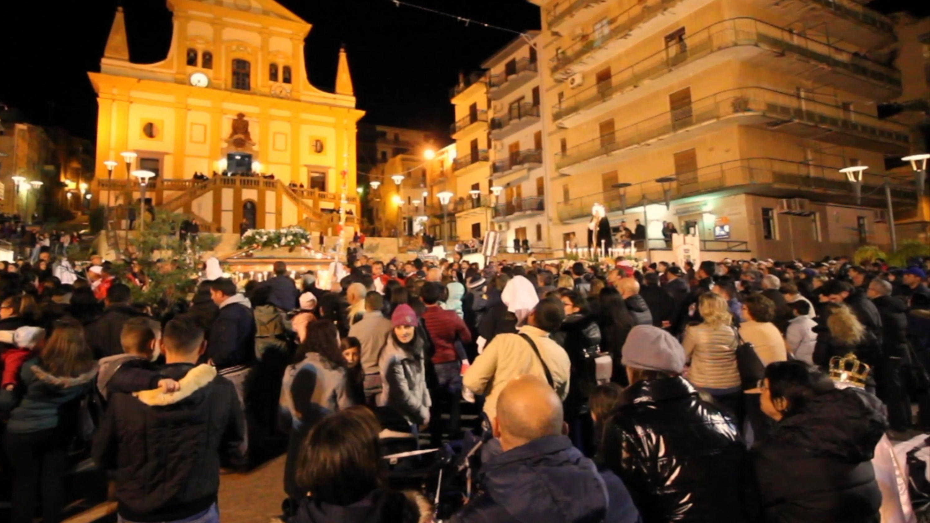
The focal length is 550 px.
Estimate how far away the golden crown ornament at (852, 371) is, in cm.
370.5
